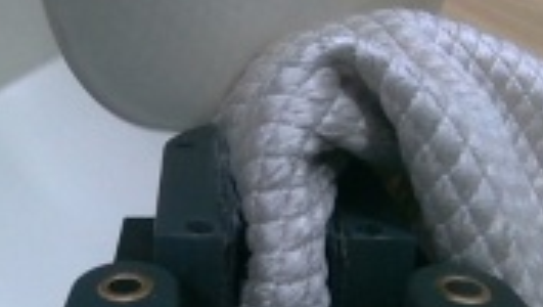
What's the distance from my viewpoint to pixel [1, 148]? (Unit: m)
0.195 m
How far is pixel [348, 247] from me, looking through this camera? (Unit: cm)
8.1 cm
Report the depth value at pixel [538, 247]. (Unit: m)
0.093 m
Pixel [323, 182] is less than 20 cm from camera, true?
yes
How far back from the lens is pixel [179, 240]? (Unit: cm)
7.7 cm
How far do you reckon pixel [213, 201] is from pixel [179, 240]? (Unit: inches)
0.3 in
